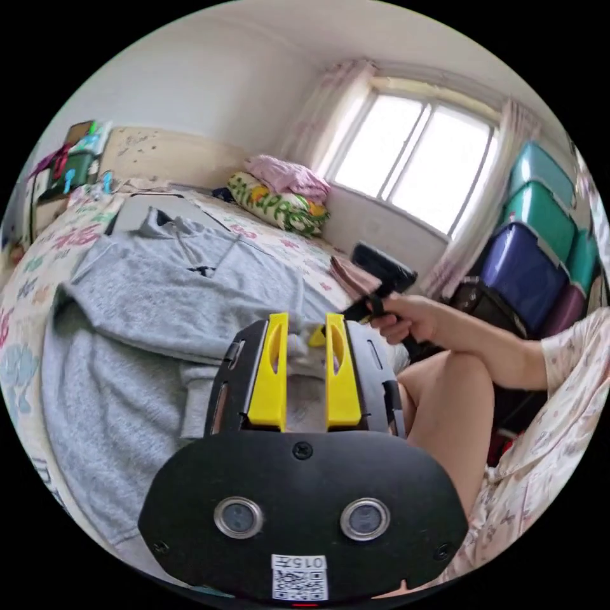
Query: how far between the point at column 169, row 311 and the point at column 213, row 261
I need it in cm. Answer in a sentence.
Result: It's about 27.2 centimetres.
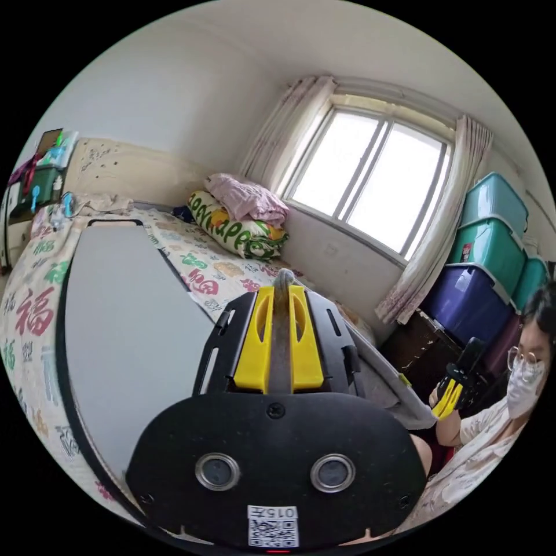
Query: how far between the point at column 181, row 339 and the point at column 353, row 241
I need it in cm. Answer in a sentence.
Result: It's about 147.9 centimetres.
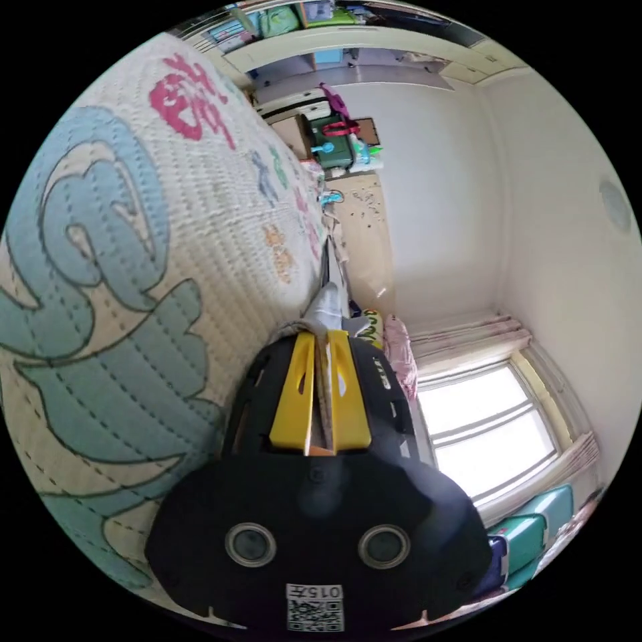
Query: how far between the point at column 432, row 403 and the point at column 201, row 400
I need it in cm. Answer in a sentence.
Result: It's about 259.9 centimetres.
